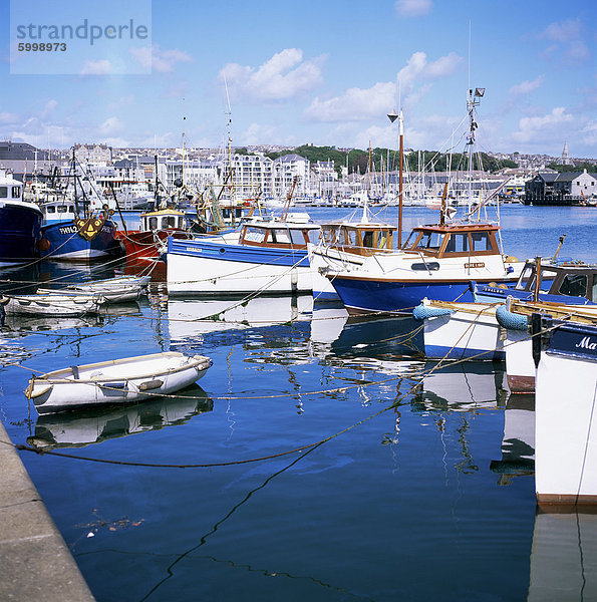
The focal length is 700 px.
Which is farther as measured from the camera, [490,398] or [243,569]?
[490,398]

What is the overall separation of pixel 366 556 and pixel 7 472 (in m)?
4.03

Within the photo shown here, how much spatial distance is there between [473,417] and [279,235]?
622 inches

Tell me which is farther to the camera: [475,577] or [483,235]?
[483,235]

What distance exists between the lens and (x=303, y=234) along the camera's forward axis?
88.1ft

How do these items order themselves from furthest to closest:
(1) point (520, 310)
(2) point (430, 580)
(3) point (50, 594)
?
(1) point (520, 310) → (2) point (430, 580) → (3) point (50, 594)

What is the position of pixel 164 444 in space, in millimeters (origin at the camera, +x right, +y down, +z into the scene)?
(-2101, 2250, 10898)

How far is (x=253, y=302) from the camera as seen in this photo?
84.1 ft

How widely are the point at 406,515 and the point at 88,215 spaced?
39520 millimetres

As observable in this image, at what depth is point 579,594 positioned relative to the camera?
22.2ft

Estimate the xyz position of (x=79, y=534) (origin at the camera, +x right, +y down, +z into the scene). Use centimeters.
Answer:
(-243, 259, 775)

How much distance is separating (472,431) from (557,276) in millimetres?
4637

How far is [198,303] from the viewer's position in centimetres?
2562

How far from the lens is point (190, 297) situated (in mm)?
26703

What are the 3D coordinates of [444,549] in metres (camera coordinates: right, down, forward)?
(1.57, 2.66, 7.48)

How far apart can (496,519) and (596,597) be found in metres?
1.60

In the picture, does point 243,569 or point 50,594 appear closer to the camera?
point 50,594

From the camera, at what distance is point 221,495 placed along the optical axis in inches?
349

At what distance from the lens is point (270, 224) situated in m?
26.8

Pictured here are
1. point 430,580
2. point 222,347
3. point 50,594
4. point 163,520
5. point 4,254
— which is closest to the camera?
point 50,594

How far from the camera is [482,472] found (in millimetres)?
9602

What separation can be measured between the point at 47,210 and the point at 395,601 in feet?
143

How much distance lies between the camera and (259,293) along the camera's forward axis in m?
26.7
